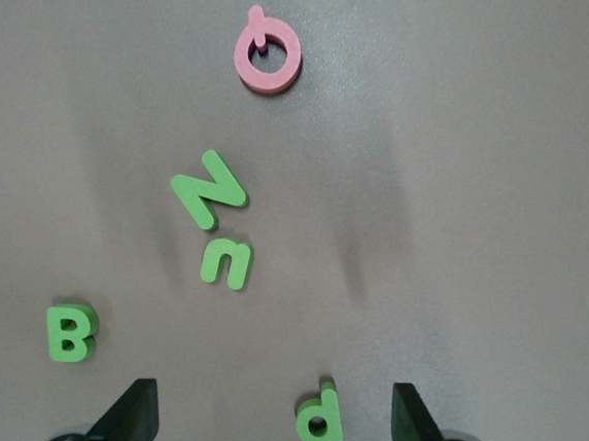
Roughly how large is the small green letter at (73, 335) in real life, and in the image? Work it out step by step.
True size ≈ 3.3 cm
Edge pixels: (73, 304), (73, 362)
Size in pixels = 362 − 304 = 58 px
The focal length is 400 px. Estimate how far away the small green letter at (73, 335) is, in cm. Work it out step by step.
Depth = focal length × true size ÷ size in pixels = 400 × 3.3 ÷ 58 = 22.8 cm
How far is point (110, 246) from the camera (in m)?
0.217
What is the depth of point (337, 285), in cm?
21.0
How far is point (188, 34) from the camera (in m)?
0.199
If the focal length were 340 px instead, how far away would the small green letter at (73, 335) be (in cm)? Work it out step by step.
Depth = focal length × true size ÷ size in pixels = 340 × 3.3 ÷ 58 = 19.3 cm
